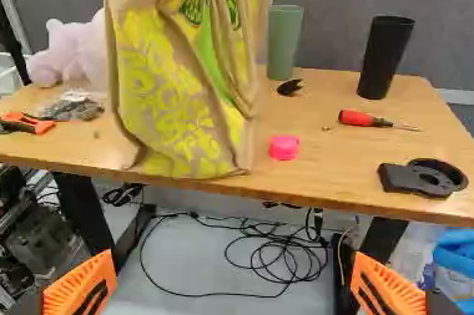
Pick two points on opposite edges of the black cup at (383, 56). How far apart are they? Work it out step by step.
Actual size ≈ 7.4 cm
Edges: (366, 51), (397, 61)
Size in the image = √((397 - 366)² + (61 - 51)²) = 33 px
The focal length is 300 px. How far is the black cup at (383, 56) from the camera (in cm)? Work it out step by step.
Distance from the camera = focal length × actual size / size in the image = 300 × 7.4 / 33 = 67.3 cm
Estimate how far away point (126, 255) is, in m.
1.159
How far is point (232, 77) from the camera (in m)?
0.528
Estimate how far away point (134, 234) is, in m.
1.227
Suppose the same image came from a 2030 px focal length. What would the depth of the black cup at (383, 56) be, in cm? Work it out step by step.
Distance from the camera = focal length × actual size / size in the image = 2030 × 7.4 / 33 = 455.2 cm
